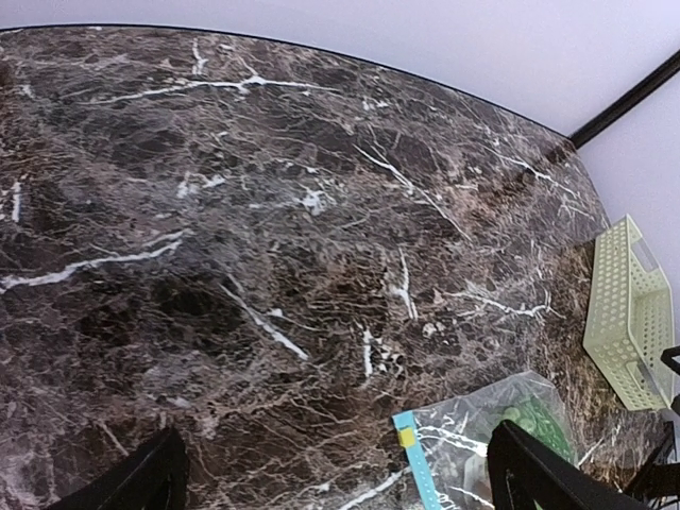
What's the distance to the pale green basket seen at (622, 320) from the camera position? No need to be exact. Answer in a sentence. From the viewpoint of this photo, the pale green basket seen at (622, 320) is 372 millimeters away.
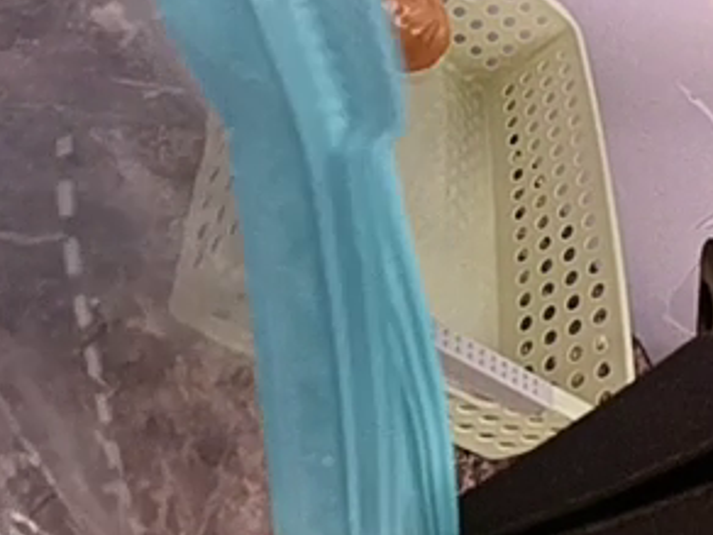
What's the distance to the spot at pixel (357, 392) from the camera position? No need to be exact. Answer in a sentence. From the viewpoint of this photo, the spot at pixel (357, 392) is 72 millimeters away.
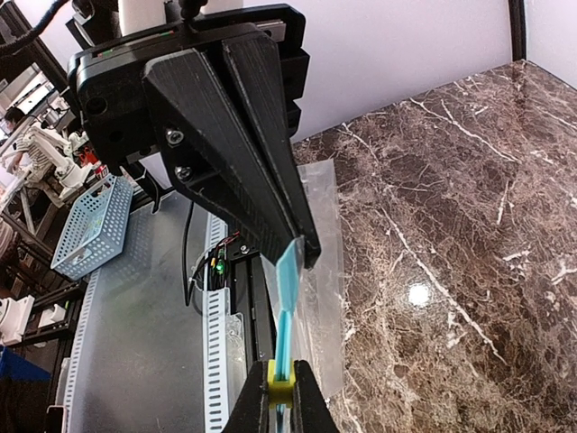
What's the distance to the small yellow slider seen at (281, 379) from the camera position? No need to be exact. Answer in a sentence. From the viewpoint of this photo, the small yellow slider seen at (281, 379) is 80 millimeters away.
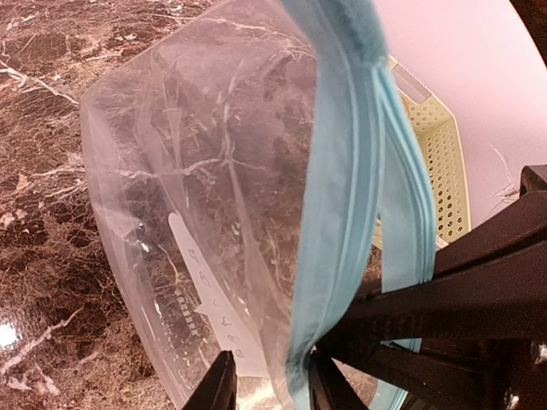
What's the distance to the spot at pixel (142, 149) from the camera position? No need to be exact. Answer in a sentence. From the viewpoint of this photo, the spot at pixel (142, 149) is 253 millimeters away.
